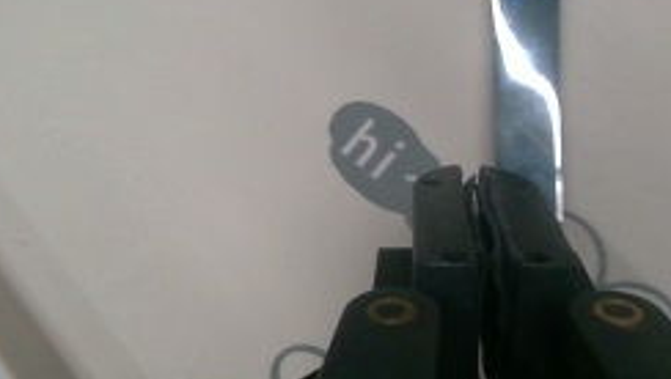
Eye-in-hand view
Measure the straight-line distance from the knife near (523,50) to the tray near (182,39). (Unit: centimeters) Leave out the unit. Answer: 8.1
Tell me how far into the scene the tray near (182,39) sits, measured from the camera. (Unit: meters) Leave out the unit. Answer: 0.150
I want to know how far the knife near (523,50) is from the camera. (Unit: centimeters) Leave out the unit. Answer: 13.2
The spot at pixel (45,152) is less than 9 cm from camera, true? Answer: no
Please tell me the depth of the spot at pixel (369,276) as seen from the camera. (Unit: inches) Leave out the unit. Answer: 5.0
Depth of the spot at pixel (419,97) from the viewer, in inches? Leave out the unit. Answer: 5.3
